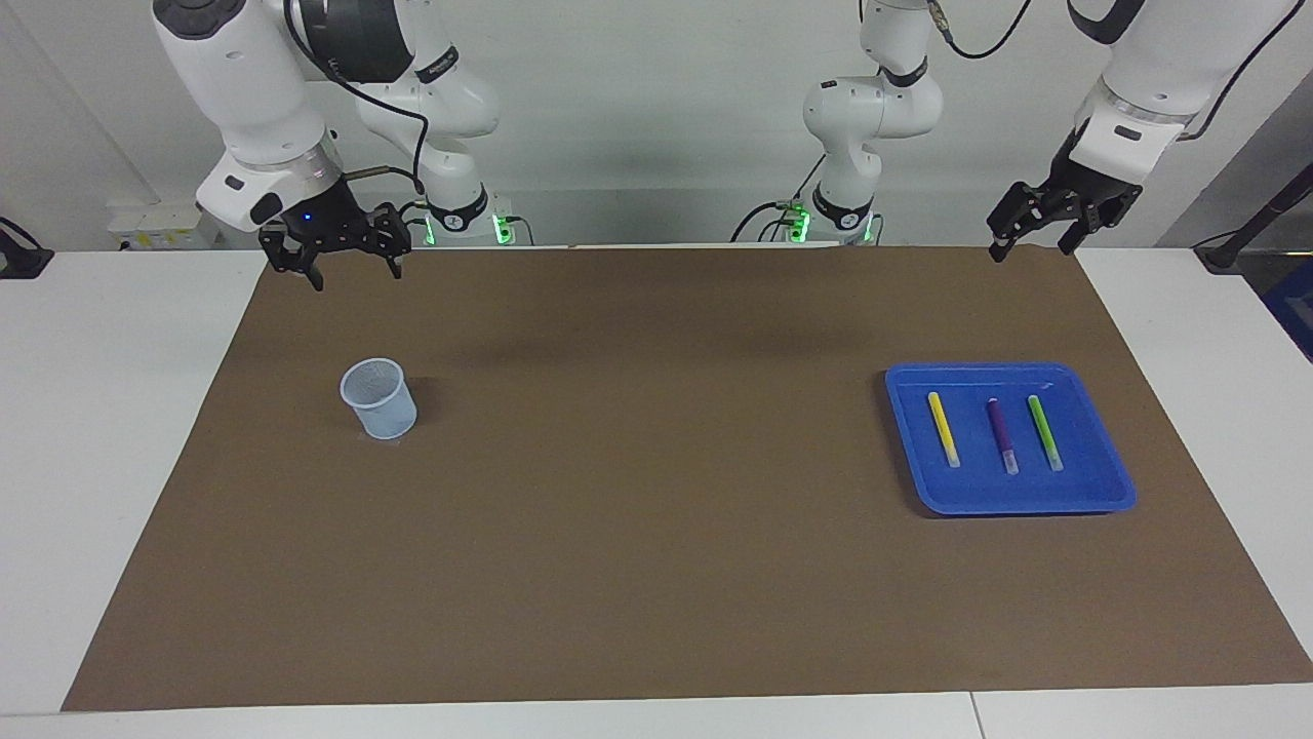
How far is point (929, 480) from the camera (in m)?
0.95
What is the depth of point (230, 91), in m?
0.51
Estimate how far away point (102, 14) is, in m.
1.42
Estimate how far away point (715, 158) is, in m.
1.84
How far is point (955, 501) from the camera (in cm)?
93.1
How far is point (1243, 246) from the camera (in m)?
1.23
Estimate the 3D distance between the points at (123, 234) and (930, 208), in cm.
245.5
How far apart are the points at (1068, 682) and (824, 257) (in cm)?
78.2
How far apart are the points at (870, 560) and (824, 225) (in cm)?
73.8
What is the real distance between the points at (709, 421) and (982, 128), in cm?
137.1
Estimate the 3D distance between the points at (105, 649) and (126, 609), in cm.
5.0
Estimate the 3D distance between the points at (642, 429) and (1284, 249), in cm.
291.9
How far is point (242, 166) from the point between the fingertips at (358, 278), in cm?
21.2
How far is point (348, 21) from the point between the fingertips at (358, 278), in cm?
30.9
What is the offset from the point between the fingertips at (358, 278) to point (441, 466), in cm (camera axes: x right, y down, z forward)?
3.6, 26.0, 19.2
